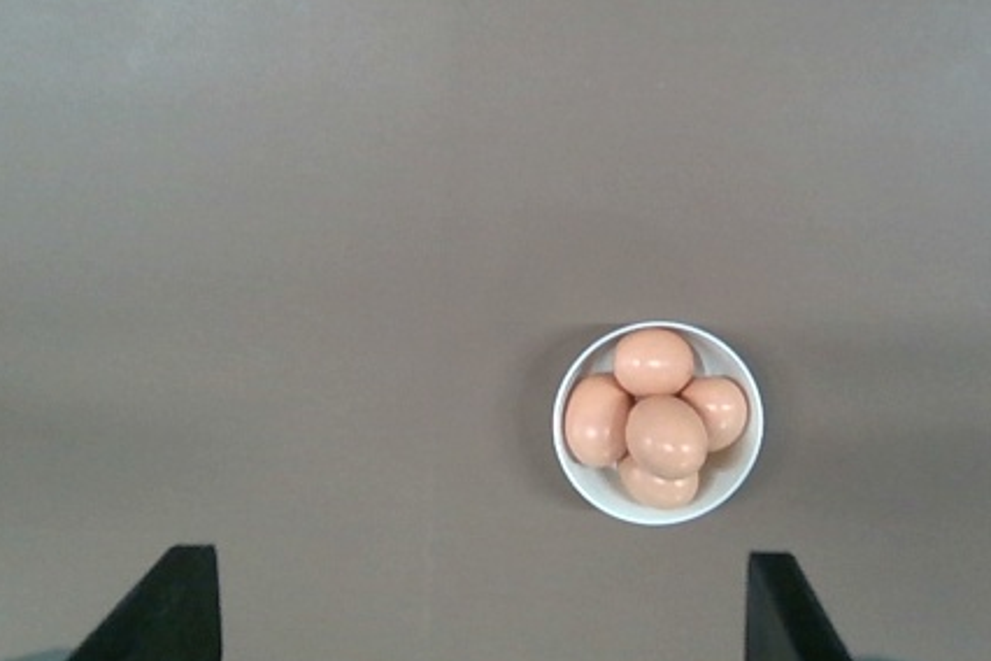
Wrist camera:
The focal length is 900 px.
Query: Which side edge of the frame is the brown egg near (717,396) closest to: right or left?
Result: Right
Query: If a tool sits on the right side of the brown egg near (717,396) in the camera's view and pushes it sideways, will the brown egg near (717,396) move away from the gripper?
Result: No
Query: If an object at the centre and the white bowl near (726,466) were listed from left to right, would the white bowl near (726,466) be listed before or after the centre object?
Result: After
